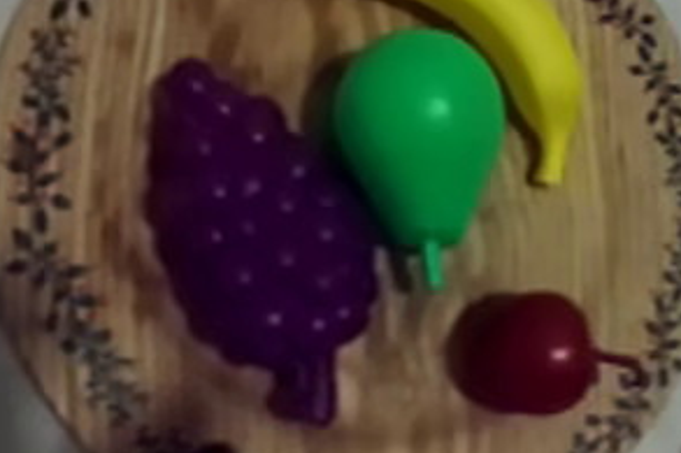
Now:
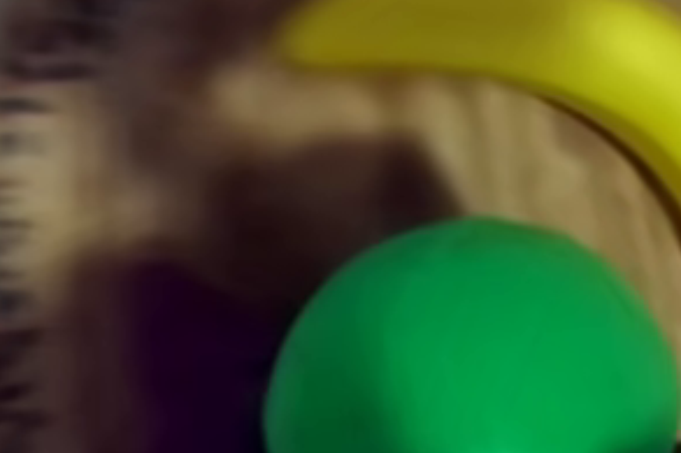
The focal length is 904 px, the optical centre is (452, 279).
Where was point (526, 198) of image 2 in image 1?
hidden
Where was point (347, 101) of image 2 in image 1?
[294, 9]
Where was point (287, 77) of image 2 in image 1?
out of view
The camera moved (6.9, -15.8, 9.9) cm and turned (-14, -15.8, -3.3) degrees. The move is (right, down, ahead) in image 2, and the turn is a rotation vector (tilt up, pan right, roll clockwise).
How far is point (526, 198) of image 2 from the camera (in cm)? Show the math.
In image 1: hidden, so can't triangulate
Depth by eye ≈ 24.6 cm
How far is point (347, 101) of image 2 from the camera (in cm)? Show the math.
In image 1: (294, 9)
Lens distortion: too large to triangulate
Depth by eye ≈ 23.6 cm
